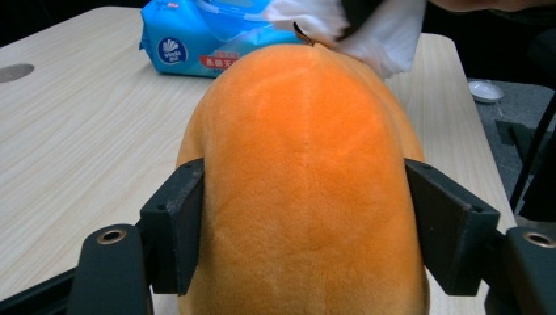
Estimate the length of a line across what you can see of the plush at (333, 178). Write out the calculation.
Physical size ~ 5.8 cm
Edge pixels: (205, 180), (406, 178)
Size in pixels = sqrt((406 - 205)**2 + (180 - 178)**2) = 201 px
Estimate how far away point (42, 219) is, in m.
0.189
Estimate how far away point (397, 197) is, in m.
0.076
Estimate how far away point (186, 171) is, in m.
0.084
